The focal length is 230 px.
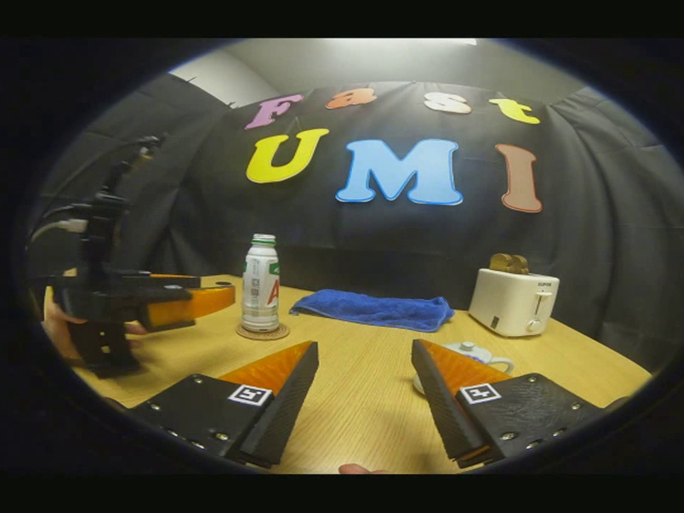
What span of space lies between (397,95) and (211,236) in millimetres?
993

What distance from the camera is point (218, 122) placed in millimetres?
760

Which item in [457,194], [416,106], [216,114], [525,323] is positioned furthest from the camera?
[216,114]

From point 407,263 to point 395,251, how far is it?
52 mm

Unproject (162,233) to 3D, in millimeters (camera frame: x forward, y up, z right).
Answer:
(706, 113, -732)

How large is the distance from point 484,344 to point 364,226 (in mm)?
457

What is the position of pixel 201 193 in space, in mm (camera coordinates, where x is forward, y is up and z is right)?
(751, 289, -563)

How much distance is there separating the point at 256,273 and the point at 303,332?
14.2 centimetres

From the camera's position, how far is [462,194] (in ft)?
1.81

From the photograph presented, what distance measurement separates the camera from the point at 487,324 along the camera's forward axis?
1.327 ft

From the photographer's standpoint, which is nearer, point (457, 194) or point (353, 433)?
point (353, 433)

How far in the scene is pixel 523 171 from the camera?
19.51 inches

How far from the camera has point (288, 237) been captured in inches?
27.99

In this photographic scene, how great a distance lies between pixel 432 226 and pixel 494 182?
0.26 m

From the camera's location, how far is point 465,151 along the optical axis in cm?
56.1

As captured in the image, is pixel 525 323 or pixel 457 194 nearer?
pixel 525 323

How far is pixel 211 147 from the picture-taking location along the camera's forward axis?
756 millimetres

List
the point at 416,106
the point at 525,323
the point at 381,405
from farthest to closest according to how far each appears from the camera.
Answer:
the point at 416,106
the point at 525,323
the point at 381,405

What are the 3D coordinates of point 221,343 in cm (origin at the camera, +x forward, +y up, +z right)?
(27.8, -14.4, -17.9)

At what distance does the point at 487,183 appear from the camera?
0.53 meters

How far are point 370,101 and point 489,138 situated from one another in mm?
499

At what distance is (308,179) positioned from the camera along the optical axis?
70.0cm

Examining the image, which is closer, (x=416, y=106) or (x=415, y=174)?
(x=415, y=174)
